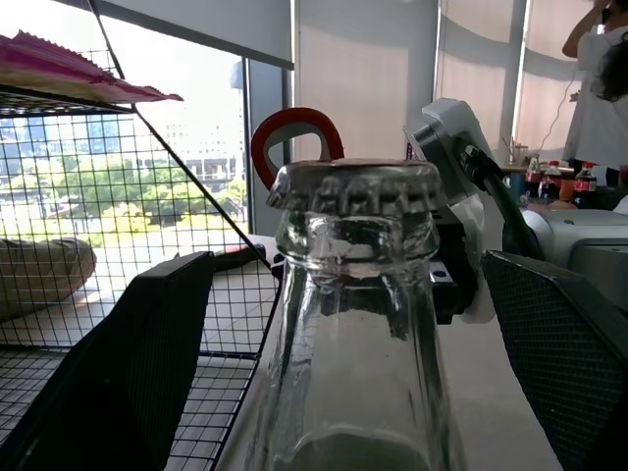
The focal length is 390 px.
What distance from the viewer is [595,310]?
6.5 centimetres

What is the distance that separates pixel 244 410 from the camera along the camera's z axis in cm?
25.9

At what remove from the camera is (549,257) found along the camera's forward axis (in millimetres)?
191

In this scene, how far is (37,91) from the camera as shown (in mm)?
205

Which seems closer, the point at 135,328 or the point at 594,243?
the point at 135,328

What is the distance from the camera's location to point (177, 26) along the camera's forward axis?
946mm

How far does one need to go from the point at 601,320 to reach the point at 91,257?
53.1 centimetres

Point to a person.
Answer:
(599, 69)

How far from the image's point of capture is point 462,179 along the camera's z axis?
176 mm

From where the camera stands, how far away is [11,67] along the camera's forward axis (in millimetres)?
156

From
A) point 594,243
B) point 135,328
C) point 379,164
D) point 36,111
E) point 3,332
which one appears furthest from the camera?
point 3,332

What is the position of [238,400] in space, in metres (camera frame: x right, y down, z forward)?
(-0.053, 0.113, 0.267)

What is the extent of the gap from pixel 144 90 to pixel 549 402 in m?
0.246

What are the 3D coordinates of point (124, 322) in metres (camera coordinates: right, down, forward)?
(-0.031, 0.014, 0.063)

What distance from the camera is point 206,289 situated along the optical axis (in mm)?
94

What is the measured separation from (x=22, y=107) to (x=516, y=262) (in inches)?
11.54

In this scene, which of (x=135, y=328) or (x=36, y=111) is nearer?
(x=135, y=328)

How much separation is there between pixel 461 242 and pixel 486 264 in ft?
0.291
